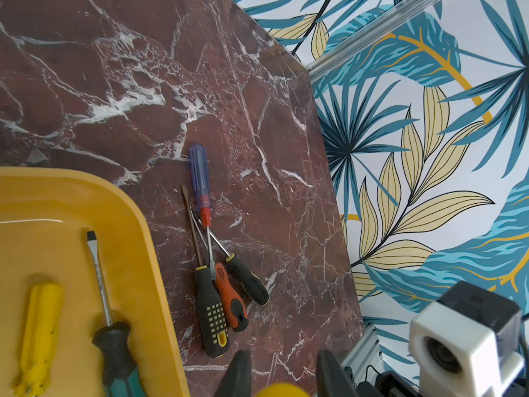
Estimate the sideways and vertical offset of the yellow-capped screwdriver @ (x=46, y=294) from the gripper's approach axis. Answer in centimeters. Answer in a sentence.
The sideways and vertical offset from the gripper's axis to the yellow-capped screwdriver @ (x=46, y=294) is 16.8 cm left and 4.3 cm down.
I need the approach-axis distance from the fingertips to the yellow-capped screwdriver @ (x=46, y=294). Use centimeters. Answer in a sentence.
Moving straight along its axis, the tool tip reaches the level of the yellow-capped screwdriver @ (x=46, y=294) after 7.7 cm.
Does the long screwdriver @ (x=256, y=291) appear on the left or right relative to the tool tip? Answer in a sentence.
To reach the long screwdriver @ (x=256, y=291), the hand has to go left.
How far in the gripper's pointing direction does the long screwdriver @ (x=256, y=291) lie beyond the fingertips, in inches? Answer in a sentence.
Along the tool axis, the long screwdriver @ (x=256, y=291) sits beyond the tool tip by 8.3 in.
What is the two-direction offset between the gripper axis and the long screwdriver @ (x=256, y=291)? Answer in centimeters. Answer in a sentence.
To center the long screwdriver @ (x=256, y=291) on the tool axis, the gripper moves 3.6 cm left and 16.2 cm down.
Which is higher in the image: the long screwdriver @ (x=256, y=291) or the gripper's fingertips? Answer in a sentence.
The long screwdriver @ (x=256, y=291) is higher in the image.
